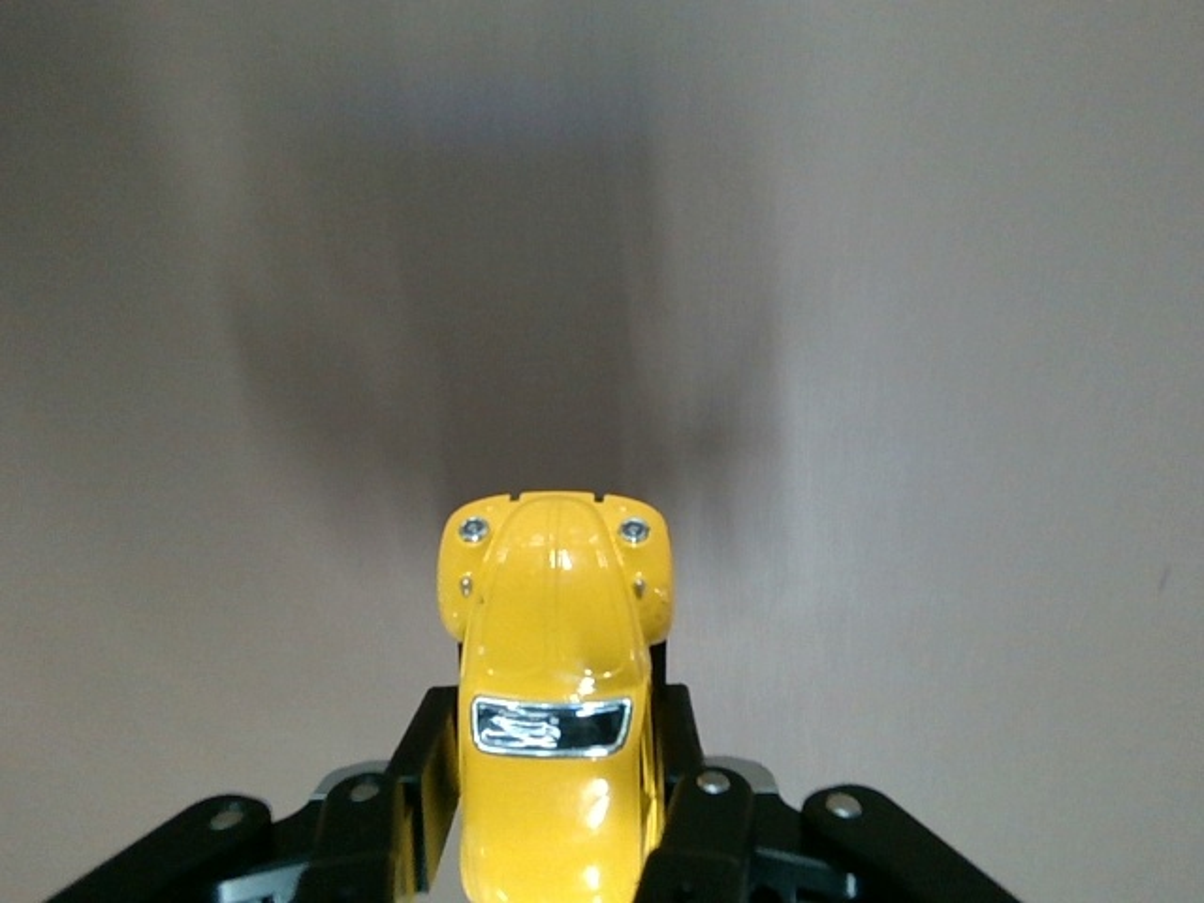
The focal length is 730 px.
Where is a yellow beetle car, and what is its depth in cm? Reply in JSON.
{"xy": [554, 578], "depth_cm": 13.1}
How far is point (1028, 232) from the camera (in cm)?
17.0
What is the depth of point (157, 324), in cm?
18.6
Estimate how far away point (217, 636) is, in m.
0.206
